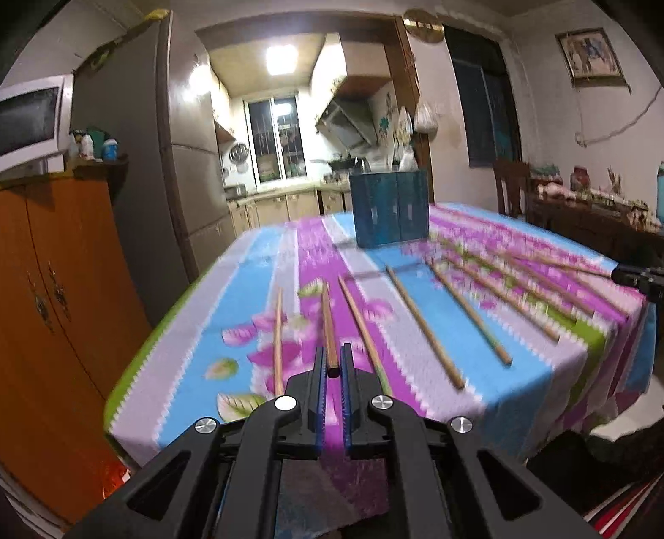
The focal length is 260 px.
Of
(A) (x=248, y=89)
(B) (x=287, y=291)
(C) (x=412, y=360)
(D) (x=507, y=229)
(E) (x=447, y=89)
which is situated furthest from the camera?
(A) (x=248, y=89)

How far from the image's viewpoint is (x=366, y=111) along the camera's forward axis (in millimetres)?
2260

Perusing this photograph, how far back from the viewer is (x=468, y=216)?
0.67m

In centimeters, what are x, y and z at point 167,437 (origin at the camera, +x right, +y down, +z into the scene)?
(-12.3, 12.2, 13.4)

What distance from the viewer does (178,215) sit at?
0.82 meters

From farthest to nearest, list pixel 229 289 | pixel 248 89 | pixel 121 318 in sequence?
1. pixel 248 89
2. pixel 121 318
3. pixel 229 289

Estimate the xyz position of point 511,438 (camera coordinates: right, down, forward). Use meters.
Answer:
(0.154, 0.141, 0.145)

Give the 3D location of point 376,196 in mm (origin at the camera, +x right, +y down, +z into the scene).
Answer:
(77, -128, 435)

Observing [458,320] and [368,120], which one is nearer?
[458,320]

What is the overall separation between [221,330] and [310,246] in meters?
0.30

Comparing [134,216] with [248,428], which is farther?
[134,216]

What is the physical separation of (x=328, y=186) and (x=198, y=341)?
7.140 feet

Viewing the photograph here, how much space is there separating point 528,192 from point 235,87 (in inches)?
138.99

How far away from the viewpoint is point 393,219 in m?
0.45

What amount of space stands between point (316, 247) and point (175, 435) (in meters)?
0.44

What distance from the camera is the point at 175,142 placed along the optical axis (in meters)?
0.75

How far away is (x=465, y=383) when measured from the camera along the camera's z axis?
0.16 metres

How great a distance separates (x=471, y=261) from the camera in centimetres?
36.4

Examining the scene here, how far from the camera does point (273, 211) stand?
3.19 metres

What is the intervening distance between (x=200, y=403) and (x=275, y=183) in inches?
145.25

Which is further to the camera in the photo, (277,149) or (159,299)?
(277,149)

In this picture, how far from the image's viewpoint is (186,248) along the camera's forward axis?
0.86 m

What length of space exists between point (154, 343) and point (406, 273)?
0.35 metres
